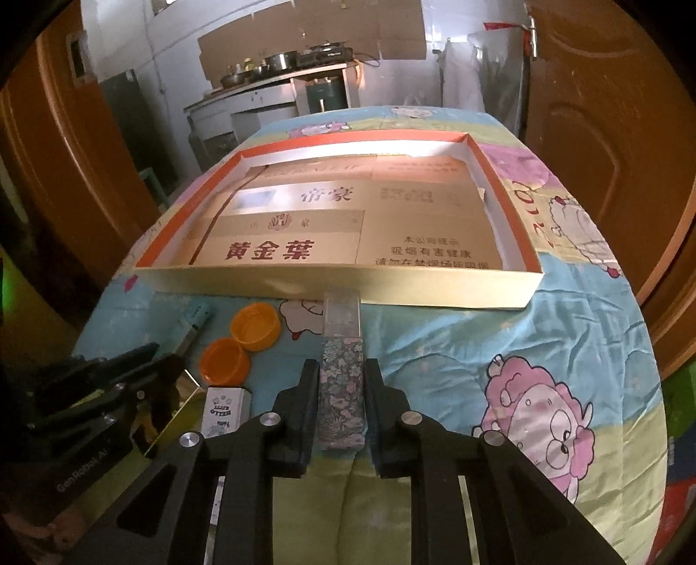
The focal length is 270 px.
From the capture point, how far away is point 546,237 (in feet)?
0.563

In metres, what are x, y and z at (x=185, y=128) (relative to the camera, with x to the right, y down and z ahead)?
(-1.535, -1.645, 1.891)

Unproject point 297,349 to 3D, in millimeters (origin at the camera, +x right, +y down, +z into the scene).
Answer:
(-26, 29, 147)

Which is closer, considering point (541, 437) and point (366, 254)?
point (541, 437)

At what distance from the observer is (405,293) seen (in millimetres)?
144

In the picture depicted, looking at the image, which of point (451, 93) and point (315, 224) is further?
point (451, 93)

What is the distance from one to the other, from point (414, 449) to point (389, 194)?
20.6cm

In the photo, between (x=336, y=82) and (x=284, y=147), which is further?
(x=336, y=82)

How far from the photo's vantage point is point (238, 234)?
22.2 centimetres

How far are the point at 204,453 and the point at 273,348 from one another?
0.301 feet

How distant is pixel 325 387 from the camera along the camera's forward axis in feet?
0.354

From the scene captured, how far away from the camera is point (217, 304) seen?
0.588ft

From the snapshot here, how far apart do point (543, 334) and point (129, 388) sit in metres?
0.233

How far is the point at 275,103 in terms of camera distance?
4.388ft

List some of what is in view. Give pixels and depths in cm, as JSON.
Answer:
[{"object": "floral-patterned lighter", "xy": [342, 391], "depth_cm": 10.5}, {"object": "flattened brown cardboard sheet", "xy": [305, 226], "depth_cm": 21.1}]

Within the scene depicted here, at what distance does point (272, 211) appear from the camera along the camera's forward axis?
0.233 m

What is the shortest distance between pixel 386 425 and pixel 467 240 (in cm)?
15.2

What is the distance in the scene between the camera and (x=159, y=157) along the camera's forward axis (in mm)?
1986
